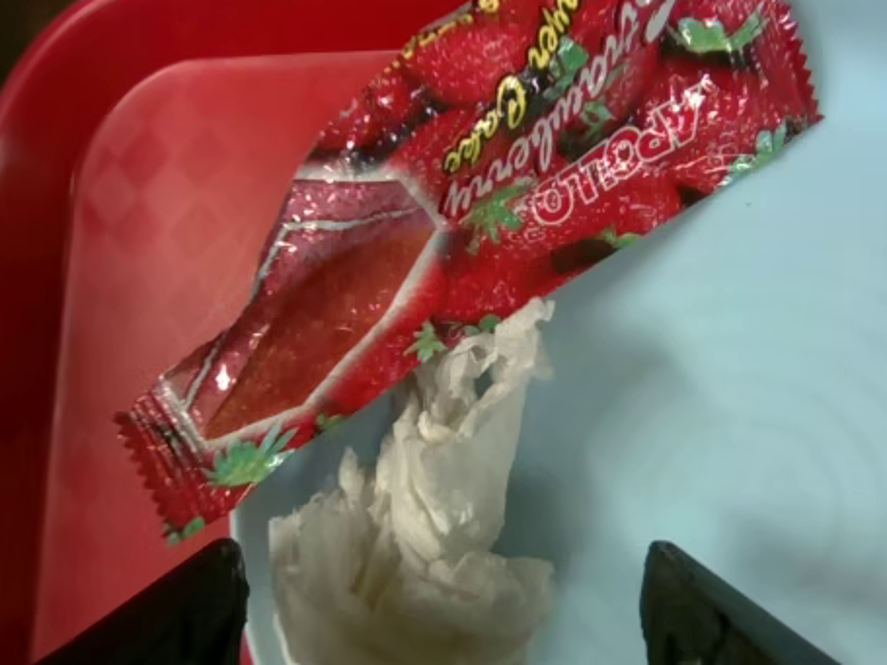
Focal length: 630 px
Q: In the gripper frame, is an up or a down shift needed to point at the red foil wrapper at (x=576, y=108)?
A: Move up.
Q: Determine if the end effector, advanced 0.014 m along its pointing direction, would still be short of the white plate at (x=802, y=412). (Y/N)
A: Y
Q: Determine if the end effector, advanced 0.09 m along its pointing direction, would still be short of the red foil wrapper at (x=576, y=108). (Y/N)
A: N
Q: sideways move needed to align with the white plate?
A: 0.064 m right.
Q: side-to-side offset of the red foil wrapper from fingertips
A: That's 0.022 m right.
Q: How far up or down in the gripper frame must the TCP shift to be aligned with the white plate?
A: About 0.013 m up.
